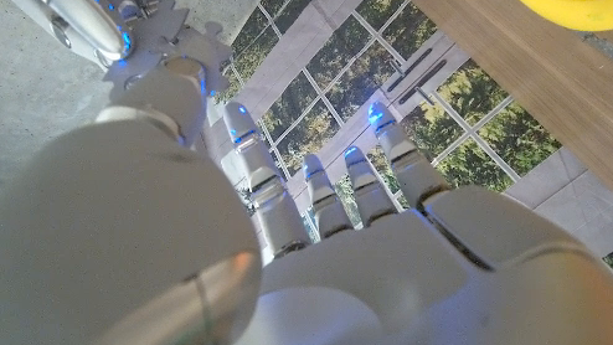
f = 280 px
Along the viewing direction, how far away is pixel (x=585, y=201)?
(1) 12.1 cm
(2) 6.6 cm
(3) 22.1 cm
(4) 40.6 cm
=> 4
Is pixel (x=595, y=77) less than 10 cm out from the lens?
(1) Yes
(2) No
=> 2
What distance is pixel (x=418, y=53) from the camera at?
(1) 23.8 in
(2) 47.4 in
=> 1
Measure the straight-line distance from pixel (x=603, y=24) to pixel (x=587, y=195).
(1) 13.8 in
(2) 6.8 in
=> 1
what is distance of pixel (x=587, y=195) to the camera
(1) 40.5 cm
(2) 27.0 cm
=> 1
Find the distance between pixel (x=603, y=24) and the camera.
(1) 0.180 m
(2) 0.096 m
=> 1
